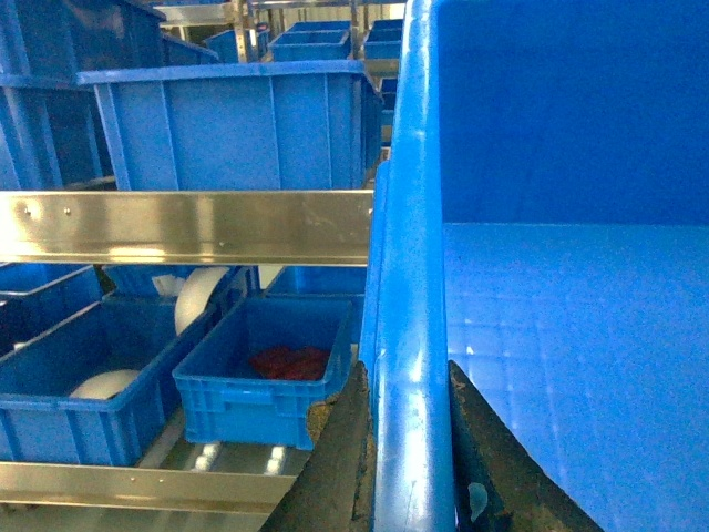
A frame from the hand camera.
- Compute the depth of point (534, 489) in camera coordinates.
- 6.6 centimeters
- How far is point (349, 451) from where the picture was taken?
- 7.3 centimeters
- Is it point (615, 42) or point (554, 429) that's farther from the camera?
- point (554, 429)
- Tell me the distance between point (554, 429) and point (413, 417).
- 18.4 centimeters
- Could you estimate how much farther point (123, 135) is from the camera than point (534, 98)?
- 35.1 centimeters
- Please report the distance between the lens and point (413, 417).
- 8.7 centimeters
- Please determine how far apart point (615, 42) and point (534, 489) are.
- 21.7 centimeters
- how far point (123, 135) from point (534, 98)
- 54.2 centimeters
